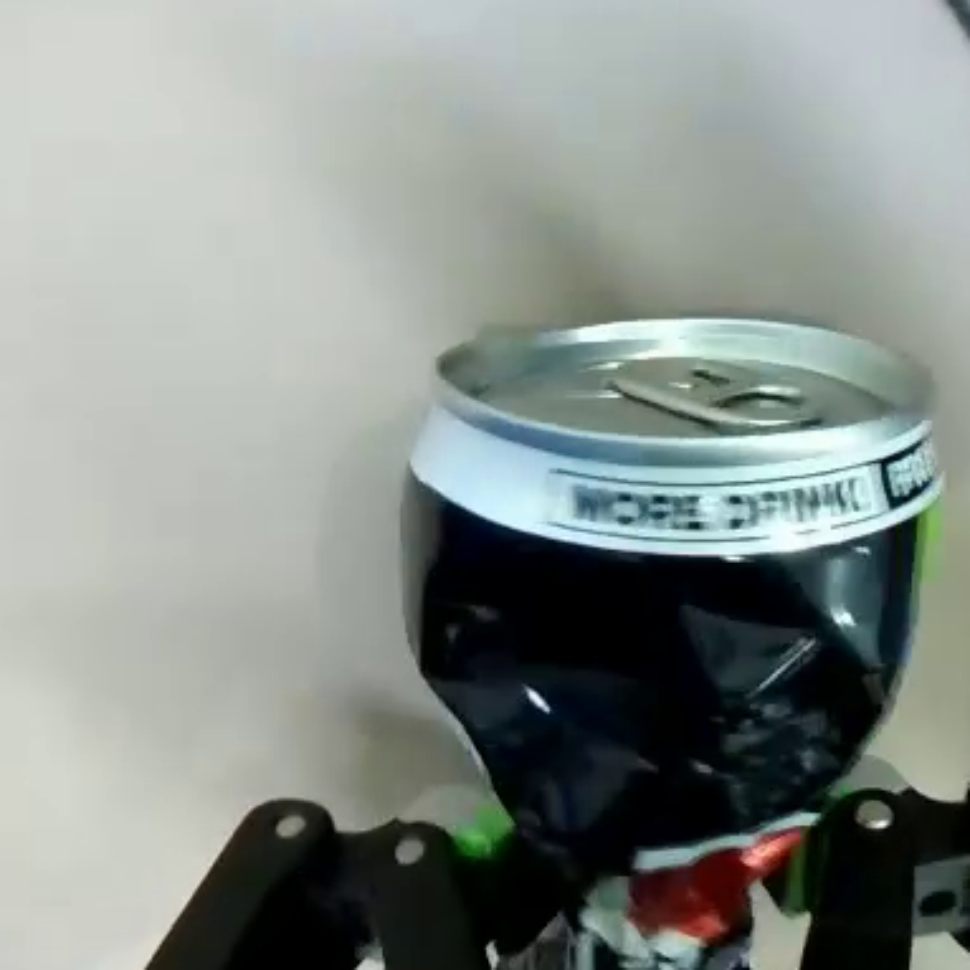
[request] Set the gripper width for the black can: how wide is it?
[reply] 5.6cm.
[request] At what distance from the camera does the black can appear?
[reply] 8.5cm.
